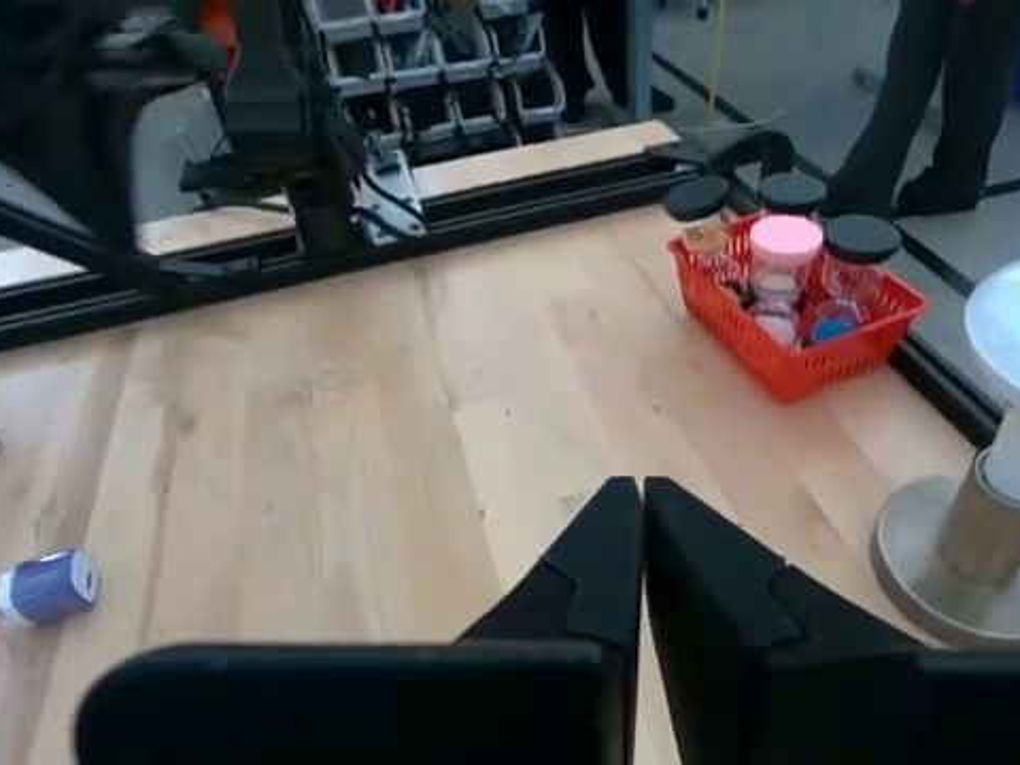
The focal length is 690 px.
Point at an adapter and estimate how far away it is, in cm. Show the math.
Location: (47, 585)
Edge pixels: (31, 561), (49, 622)
Apparent size = sqrt((49 - 31)^2 + (622 - 561)^2) = 64 px
Actual size: about 3.5 cm
Depth = focal length * actual size / apparent size = 690 * 3.5 / 64 = 37.7 cm
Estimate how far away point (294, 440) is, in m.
0.471
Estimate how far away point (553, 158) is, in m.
0.752
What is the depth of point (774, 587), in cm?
6.8
